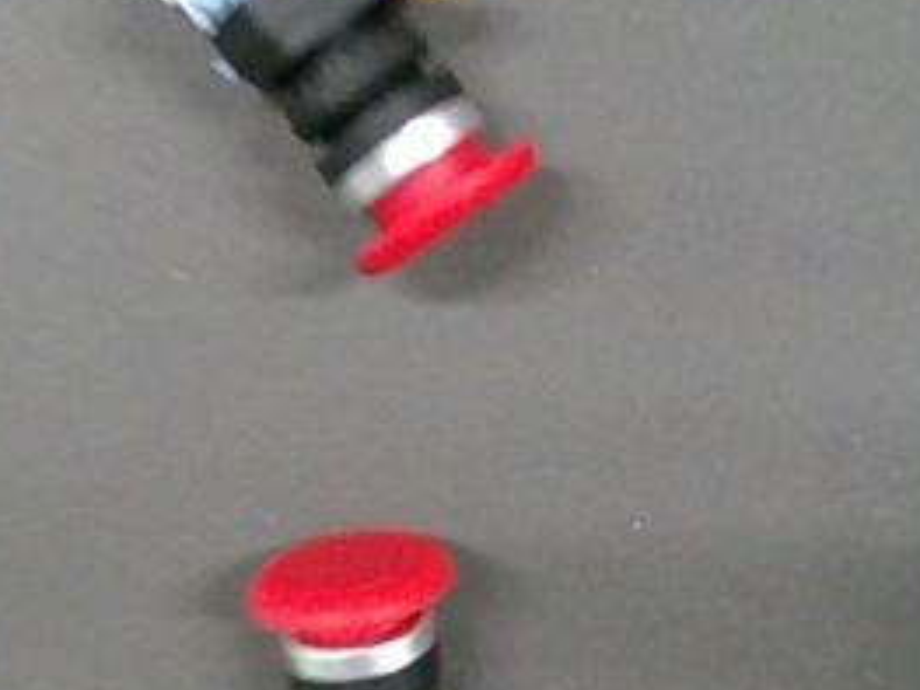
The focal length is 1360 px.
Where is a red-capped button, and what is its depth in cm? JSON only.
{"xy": [358, 586], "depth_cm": 25.0}
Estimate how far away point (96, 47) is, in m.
0.26
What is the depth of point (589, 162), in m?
0.26
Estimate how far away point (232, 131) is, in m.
0.26
